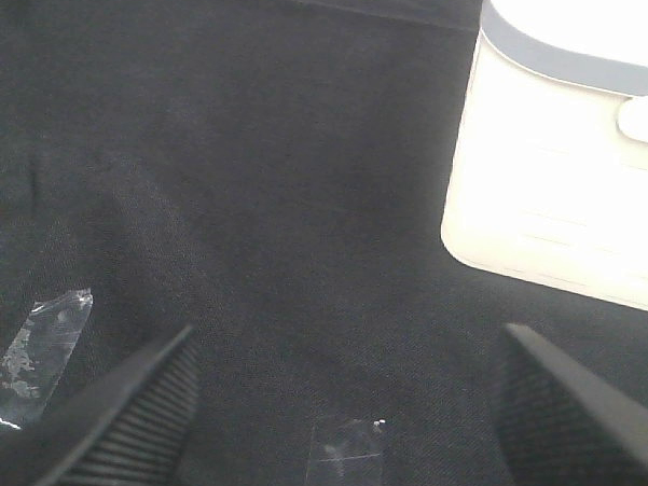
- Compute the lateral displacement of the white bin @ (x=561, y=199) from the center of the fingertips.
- 138 millimetres right.
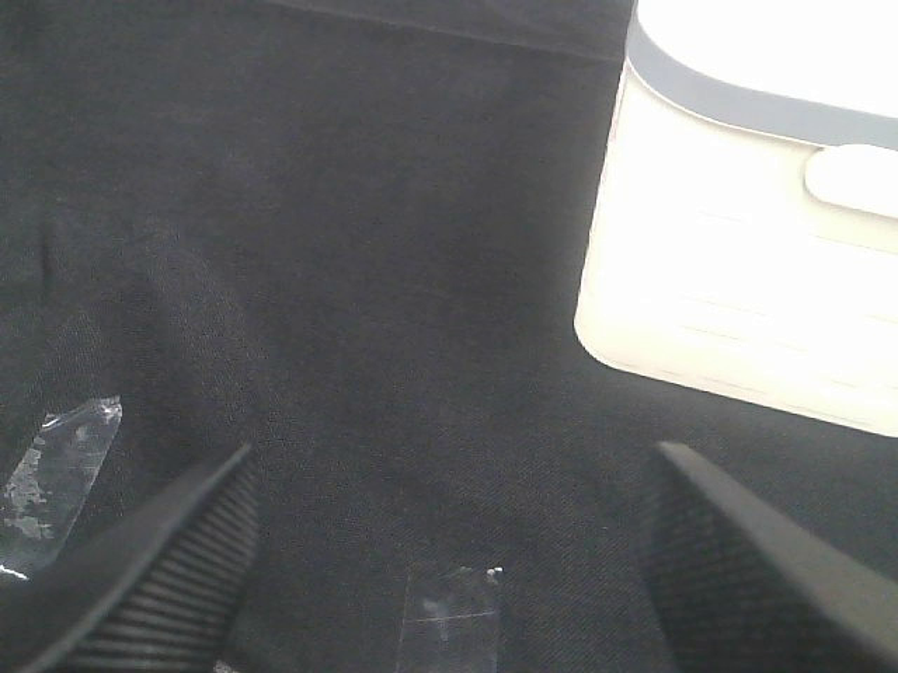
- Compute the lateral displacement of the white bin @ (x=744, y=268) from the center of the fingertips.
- 141 millimetres right.
